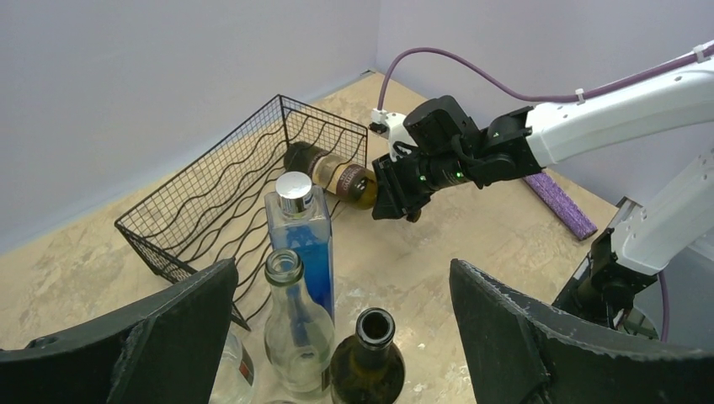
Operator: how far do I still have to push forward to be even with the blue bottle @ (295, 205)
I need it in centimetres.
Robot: 13.6
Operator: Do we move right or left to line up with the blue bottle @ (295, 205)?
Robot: left
